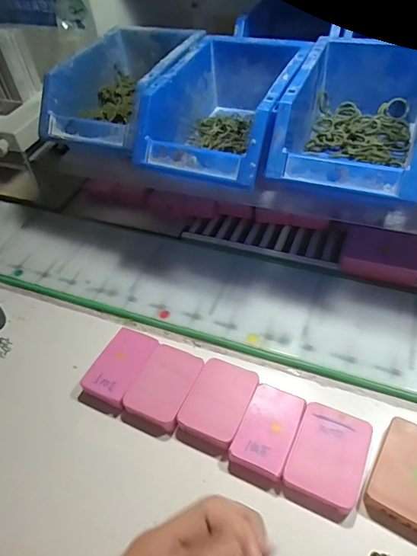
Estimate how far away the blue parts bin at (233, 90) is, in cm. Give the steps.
Edges: (133, 160), (311, 44)
Actual size ≈ 21.0 cm
Size in the image = √((311 - 133)² + (160 - 44)²) = 212 px
Focal length ≈ 430 px
Depth = focal length · actual size / size in the image = 430 · 21.0 / 212 = 42.6 cm
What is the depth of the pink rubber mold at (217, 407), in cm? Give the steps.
Edges: (235, 365), (197, 448)
Actual size ≈ 7.9 cm
Size in the image = √((235 - 197)² + (448 - 365)²) = 91 px
Depth = focal length · actual size / size in the image = 430 · 7.9 / 91 = 37.3 cm
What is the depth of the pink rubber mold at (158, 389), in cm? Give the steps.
Edges: (184, 351), (148, 431)
Actual size ≈ 8.0 cm
Size in the image = √((184 - 148)² + (431 - 351)²) = 88 px
Depth = focal length · actual size / size in the image = 430 · 8.0 / 88 = 39.1 cm
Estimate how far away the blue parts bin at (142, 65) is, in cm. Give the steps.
Edges: (40, 137), (203, 32)
Actual size ≈ 21.5 cm
Size in the image = √((203 - 40)² + (137 - 32)²) = 194 px
Depth = focal length · actual size / size in the image = 430 · 21.5 / 194 = 47.7 cm
